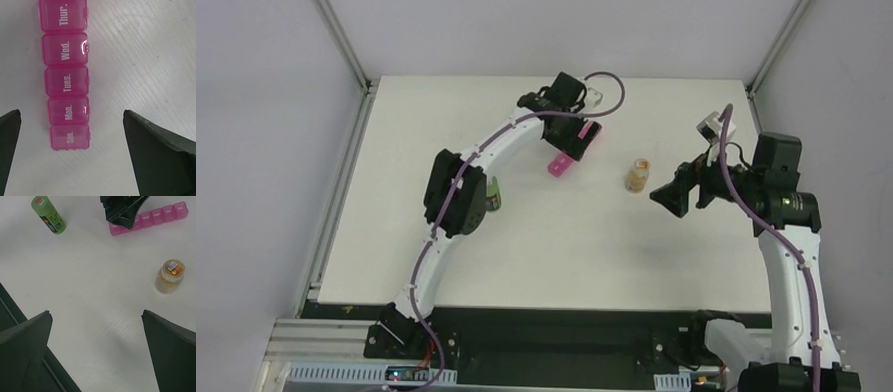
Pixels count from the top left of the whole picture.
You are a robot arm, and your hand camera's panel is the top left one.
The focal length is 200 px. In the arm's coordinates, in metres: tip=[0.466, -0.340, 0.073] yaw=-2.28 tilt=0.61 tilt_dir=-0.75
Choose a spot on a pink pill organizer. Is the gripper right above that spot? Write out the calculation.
Pink pill organizer: pixel (66, 81)
Going straight down, the gripper lands at: (71, 100)
Error right in the picture ≈ -0.004 m
Error up in the picture ≈ 0.017 m
Picture right, in the arm's axes = (cos(yaw), sin(yaw)) = (cos(-2.28), sin(-2.28)) = (-0.651, -0.759)
Picture up, in the arm's axes = (-sin(yaw), cos(yaw)) = (0.759, -0.651)
Move = error right × picture right + error up × picture up = -0.004 × (-0.651, -0.759) + 0.017 × (0.759, -0.651) = (0.016, -0.008) m
Target = tip + move = (0.466, -0.340) + (0.016, -0.008) = (0.482, -0.348) m
Length of the move = √(0.016² + (-0.008)²) = 0.018 m
Lined up (within 0.02 m)? 0.018 < 0.02, so yes
